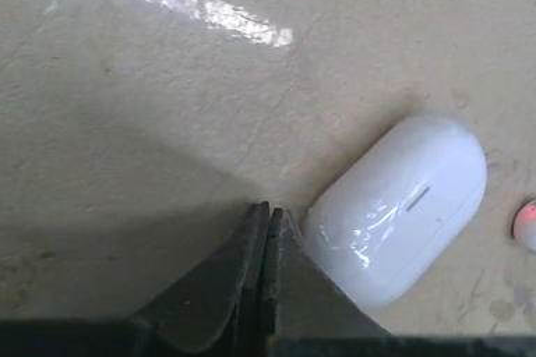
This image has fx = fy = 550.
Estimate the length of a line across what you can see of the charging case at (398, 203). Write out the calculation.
Actual span ≈ 3.7 cm
Edges: (358, 163), (444, 249)
Apparent span = √((444 − 358)² + (249 − 163)²) = 122 px
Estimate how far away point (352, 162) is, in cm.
16.4
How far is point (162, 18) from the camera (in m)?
0.128
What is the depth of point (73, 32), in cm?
11.8
